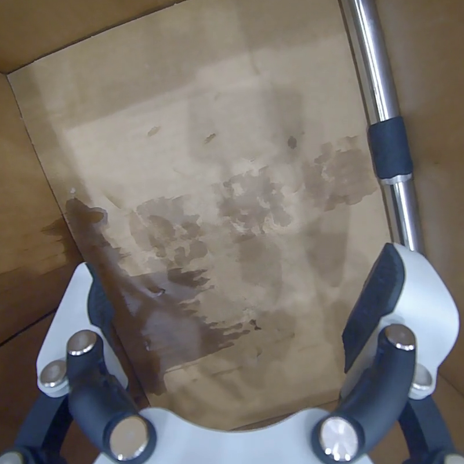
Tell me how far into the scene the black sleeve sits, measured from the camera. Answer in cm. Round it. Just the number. 16
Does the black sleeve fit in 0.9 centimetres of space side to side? no
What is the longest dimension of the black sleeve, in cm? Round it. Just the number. 3
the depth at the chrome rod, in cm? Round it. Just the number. 15
